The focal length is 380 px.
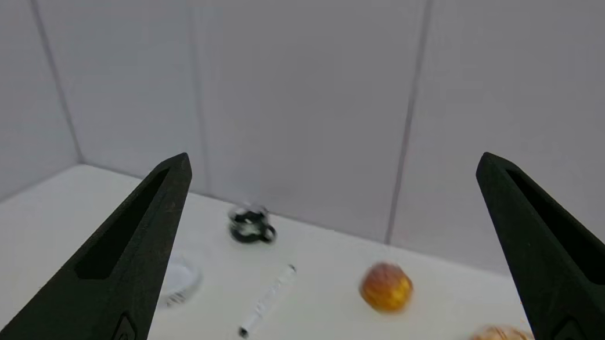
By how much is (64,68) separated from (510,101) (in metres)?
0.90

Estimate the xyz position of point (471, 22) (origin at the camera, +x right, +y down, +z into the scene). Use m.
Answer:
(0.226, -0.196, 0.507)

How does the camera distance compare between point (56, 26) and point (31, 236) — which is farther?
point (56, 26)

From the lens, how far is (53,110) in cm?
88.5

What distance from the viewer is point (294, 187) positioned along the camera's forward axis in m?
0.75

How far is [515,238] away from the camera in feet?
0.32

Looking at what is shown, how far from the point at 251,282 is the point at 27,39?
702mm

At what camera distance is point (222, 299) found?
0.60m

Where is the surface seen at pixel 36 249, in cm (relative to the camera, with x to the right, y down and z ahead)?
(-49.5, 14.8, 68.7)

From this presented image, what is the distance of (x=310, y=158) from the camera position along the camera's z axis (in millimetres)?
701

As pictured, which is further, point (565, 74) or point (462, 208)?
point (462, 208)

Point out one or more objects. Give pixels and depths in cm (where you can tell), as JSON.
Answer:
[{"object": "cup", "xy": [251, 224], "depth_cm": 68.8}, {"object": "pastry", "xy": [386, 288], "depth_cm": 56.1}, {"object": "pen", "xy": [267, 301], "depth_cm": 58.5}, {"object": "ring case", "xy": [180, 279]}]

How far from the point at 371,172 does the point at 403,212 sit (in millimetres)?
94

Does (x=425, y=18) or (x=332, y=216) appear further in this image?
(x=332, y=216)

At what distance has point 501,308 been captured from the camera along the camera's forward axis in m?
0.58

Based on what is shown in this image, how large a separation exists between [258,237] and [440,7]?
47.8 cm

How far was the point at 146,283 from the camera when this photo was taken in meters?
0.08

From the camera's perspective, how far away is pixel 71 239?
714 mm
